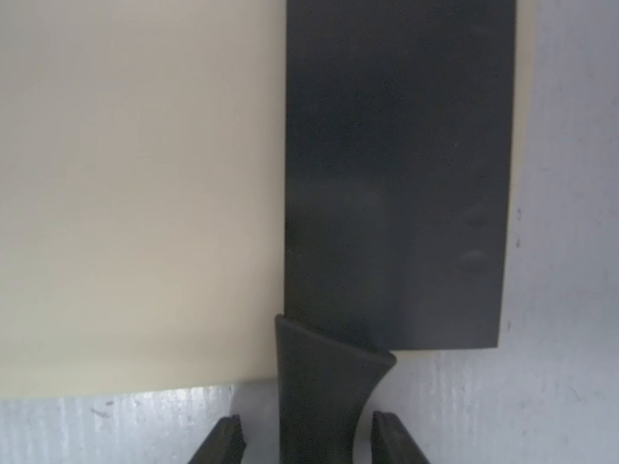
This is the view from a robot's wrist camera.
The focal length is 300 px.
The sideways correction needed to align the end effector with the black knife at <399, 164> is three centimetres right.
On the wrist cam picture, the black knife at <399, 164> is away from where the fingers aim, vertically, by seven centimetres up.
Depth-wise, along the approach, the black knife at <399, 164> lies in front of the fingers by three centimetres.
